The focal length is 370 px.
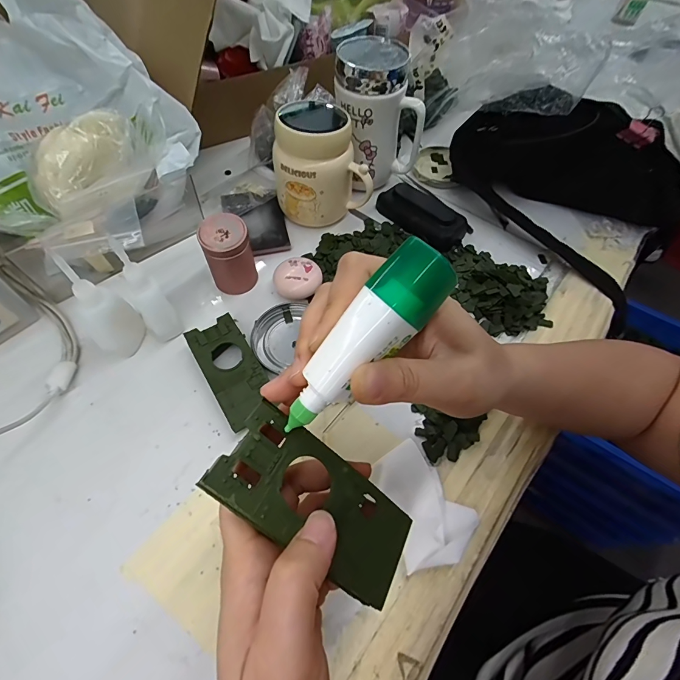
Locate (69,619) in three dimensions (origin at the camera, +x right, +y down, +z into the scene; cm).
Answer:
(-18.0, 18.6, 25.0)

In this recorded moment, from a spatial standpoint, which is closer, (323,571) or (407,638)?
(323,571)

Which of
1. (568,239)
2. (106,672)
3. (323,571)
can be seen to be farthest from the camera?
(568,239)

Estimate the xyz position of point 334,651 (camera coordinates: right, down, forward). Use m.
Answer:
(-0.004, 0.204, 0.245)

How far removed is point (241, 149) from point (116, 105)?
6.20 inches

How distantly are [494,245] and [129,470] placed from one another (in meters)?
0.431

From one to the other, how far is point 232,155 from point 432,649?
55.4 centimetres

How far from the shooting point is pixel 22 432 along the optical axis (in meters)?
0.308

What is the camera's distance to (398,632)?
0.250 metres

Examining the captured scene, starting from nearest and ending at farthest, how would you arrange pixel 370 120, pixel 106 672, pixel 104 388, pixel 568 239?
pixel 106 672
pixel 104 388
pixel 370 120
pixel 568 239

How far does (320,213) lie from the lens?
415 mm

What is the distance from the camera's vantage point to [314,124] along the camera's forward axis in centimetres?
41.8

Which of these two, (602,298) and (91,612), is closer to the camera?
(91,612)

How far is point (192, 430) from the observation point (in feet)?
1.037

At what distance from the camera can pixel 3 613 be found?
9.84 inches

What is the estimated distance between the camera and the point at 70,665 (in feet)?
0.779

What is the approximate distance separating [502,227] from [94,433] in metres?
0.473

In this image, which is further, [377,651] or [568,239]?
[568,239]

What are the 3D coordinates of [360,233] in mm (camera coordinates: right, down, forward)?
(24, -123, 431)

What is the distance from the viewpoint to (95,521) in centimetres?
27.8

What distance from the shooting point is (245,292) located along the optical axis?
390 mm

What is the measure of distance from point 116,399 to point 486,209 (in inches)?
17.47

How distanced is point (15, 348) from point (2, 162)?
168 millimetres
